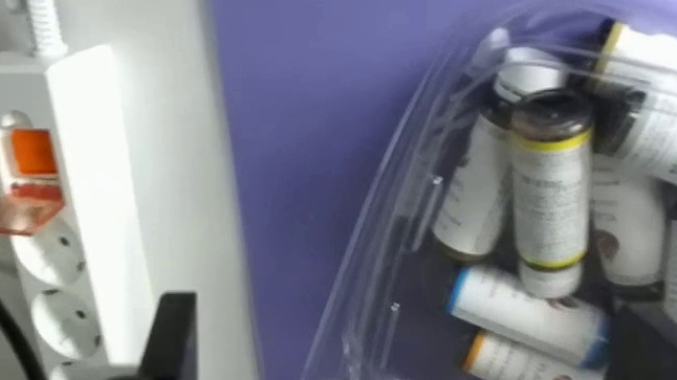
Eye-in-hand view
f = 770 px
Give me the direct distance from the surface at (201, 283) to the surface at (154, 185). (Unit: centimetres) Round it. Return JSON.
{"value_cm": 5}
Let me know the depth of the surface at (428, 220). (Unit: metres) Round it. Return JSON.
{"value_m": 0.32}
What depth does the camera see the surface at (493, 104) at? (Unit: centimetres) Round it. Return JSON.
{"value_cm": 27}
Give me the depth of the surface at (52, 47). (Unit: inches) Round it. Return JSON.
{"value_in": 13}
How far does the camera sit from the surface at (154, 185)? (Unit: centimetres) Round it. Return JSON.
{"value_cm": 36}
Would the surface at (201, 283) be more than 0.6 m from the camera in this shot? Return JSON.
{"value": false}
